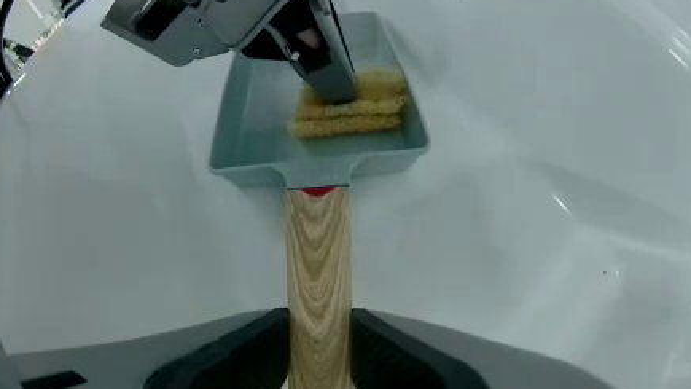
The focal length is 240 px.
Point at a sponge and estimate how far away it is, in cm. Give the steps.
Location: (382, 99)
Endpoints: (297, 108), (407, 97)
Apparent size = √((407 - 297)² + (108 - 97)²) = 111 px
True size ≈ 9.2 cm
Distance from the camera = focal length · true size / apparent size = 240 · 9.2 / 111 = 19.9 cm
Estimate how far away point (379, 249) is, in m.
0.16
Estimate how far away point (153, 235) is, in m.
0.19
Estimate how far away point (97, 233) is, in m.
0.18
